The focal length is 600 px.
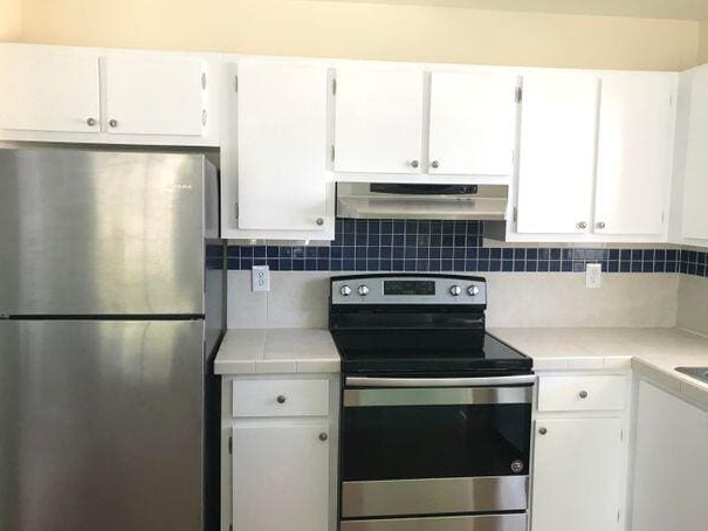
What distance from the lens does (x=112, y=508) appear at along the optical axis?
202cm

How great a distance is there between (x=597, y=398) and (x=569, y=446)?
22 cm

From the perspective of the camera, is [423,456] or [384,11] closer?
[423,456]

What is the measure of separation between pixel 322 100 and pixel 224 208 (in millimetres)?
586

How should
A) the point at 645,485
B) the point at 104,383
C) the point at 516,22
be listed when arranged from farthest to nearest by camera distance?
the point at 516,22 > the point at 645,485 > the point at 104,383

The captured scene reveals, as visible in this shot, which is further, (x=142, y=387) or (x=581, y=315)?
(x=581, y=315)

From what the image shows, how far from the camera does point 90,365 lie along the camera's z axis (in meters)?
1.97

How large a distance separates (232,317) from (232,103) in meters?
0.95

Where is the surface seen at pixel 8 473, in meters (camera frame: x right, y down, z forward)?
(-1.14, 0.69, 1.99)

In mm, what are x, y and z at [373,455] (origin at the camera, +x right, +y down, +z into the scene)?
(75, 716, 2270)

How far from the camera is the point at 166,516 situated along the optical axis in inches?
80.6

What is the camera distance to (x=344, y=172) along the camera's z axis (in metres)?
2.44

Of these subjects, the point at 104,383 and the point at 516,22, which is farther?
the point at 516,22

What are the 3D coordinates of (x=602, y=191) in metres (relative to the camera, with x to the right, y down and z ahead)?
(1.06, -0.32, 2.59)

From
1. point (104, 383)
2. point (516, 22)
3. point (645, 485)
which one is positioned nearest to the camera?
point (104, 383)

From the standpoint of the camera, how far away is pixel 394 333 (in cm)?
271

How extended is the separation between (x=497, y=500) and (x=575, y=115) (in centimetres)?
159

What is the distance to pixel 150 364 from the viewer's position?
199cm

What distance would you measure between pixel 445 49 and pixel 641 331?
1.63m

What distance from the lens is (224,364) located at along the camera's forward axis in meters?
2.19

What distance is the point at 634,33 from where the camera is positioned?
285 cm

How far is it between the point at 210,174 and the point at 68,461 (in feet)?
3.56

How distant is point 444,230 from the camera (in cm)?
284
